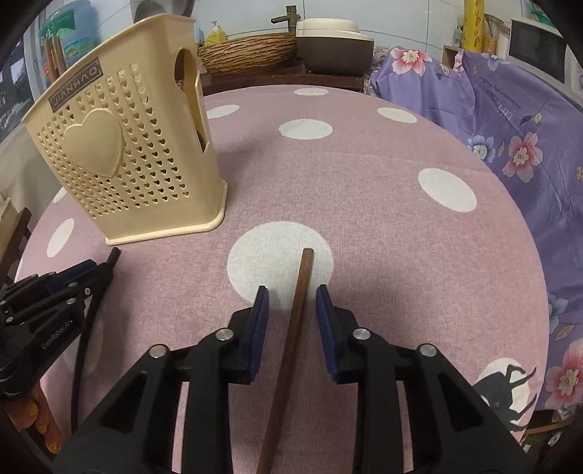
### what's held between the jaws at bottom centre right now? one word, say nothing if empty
Nothing

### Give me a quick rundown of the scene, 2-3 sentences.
A dusty pink tabletop with white polka dots has a cream perforated holder with a heart on it at the upper left and a thin brown stick lying near the middle. Black gripper fingers reach in from the bottom, and another black mechanism is at the left edge by a dark stick. Purple floral fabric hangs on the right, with a woven basket and other household items in the background.

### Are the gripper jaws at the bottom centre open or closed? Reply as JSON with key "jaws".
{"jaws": "open"}

### From where this photo was taken, how far away is the brown chopstick at (297, 321)? Reply in plain English.
Approximately 0.120 m.

### which of point (194, 322) and point (372, 258) does the camera see from farther away
Reply in plain English.
That's point (372, 258).

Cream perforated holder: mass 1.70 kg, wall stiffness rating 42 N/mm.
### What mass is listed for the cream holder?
The cream holder's listed mass is 1.70 kg.

